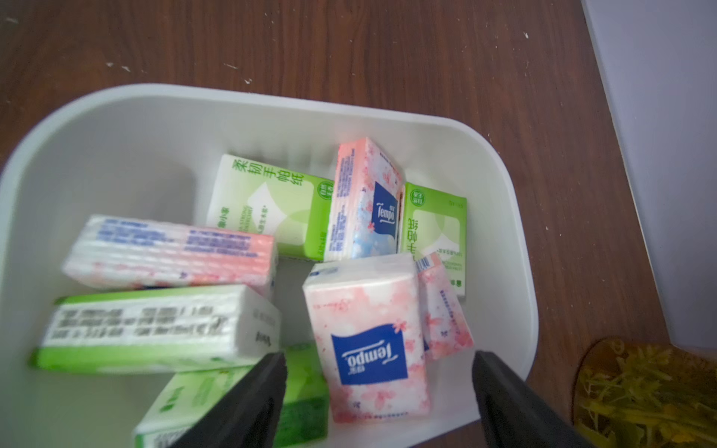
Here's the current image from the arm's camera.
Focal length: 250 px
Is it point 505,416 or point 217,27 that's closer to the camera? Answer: point 505,416
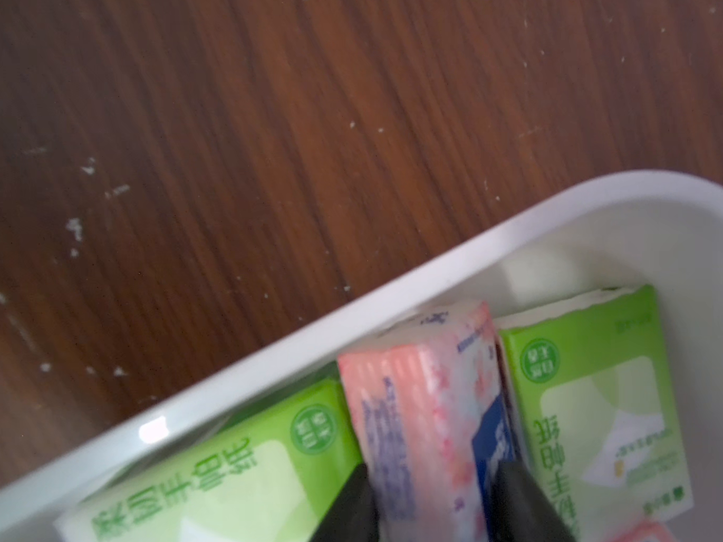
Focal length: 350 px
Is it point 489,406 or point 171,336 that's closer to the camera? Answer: point 489,406
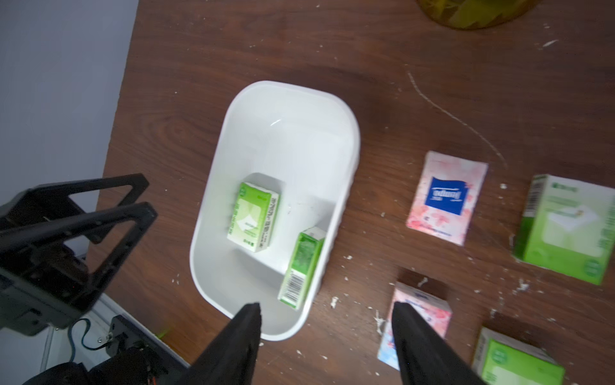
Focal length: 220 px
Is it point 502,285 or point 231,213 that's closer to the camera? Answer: point 502,285
